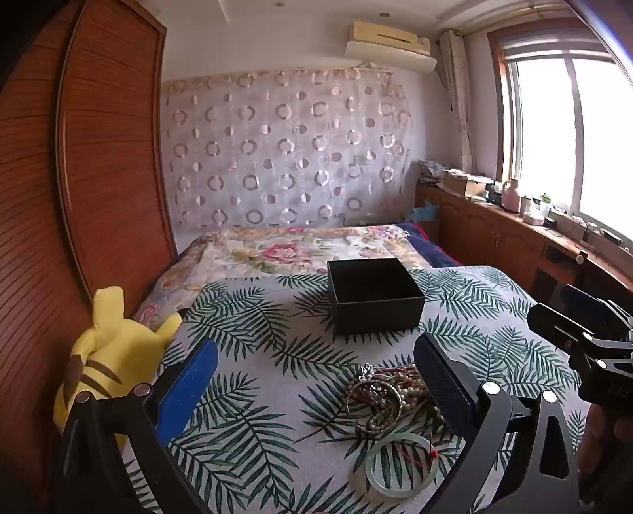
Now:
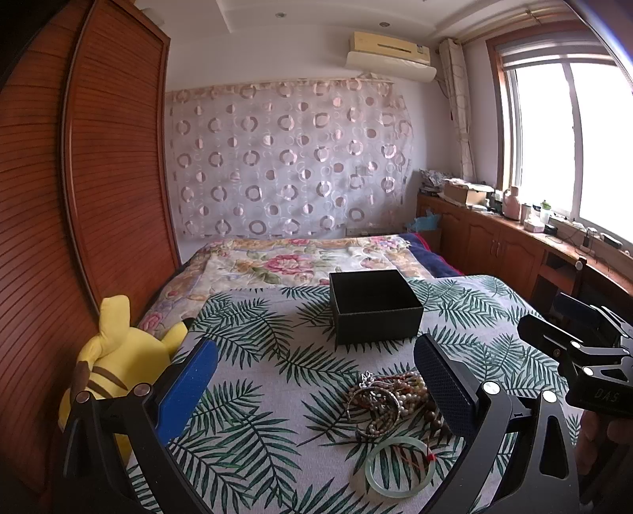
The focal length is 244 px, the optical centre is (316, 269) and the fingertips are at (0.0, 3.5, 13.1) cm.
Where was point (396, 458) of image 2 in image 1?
[398, 455]
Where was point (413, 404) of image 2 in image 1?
[415, 398]
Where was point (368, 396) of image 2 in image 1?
[369, 390]
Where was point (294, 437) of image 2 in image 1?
[291, 434]
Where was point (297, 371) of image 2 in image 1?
[293, 363]
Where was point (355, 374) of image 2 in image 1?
[355, 366]
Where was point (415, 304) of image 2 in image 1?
[416, 294]
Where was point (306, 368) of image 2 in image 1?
[303, 360]
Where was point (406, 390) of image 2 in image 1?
[408, 383]
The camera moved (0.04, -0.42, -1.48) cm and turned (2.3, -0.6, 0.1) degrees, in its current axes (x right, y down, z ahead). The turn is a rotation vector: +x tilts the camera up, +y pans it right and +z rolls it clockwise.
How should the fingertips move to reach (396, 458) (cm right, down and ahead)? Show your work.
Match in image 1: (398, 455)
Lens distortion: too large to triangulate
Estimated depth ≈ 17.9 cm
Right of the camera ≈ 8.1 cm
Down from the camera ≈ 19.0 cm
From the fingertips = (right, down, depth) - fingertips = (8.1, 19.0, 17.9) - (0.0, 3.5, 13.1) = (8.1, 15.5, 4.8) cm
Is that point where the fingertips would close? no
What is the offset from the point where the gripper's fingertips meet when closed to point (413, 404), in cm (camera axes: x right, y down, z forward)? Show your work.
Match in image 1: (415, 398)
Lens distortion: too large to triangulate
Estimated depth ≈ 23.4 cm
Right of the camera ≈ 11.2 cm
Down from the camera ≈ 15.6 cm
From the fingertips = (right, down, depth) - fingertips = (11.2, 15.6, 23.4) - (0.0, 3.5, 13.1) = (11.2, 12.1, 10.3) cm
Is that point where the fingertips would close? no
